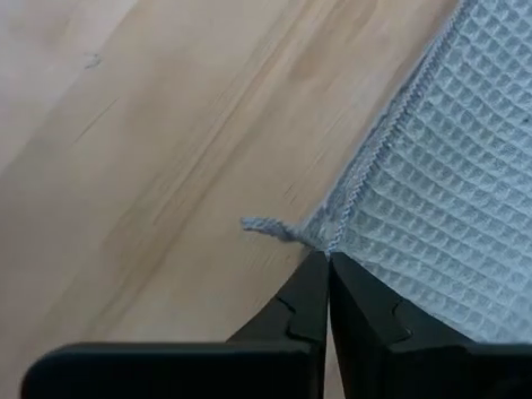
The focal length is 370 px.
- Please say if the pale grey-blue microfiber towel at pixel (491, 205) is on the left or right of the tool.
= right
- In the wrist-mounted camera's picture, how far above or below the tool's aim does the pale grey-blue microfiber towel appear? In centimeters, please. Leave out the unit. Count up as positive.
= 0.4
- Depth reading at the pale grey-blue microfiber towel? In centimeters, please. Leave out the unit.
= 15.3
